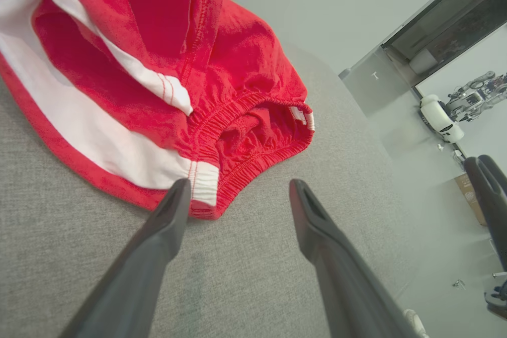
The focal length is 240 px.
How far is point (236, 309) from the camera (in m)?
0.16
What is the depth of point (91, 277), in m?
0.12
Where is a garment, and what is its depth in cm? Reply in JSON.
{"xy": [157, 88], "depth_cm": 14.2}
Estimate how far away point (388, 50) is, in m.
3.75
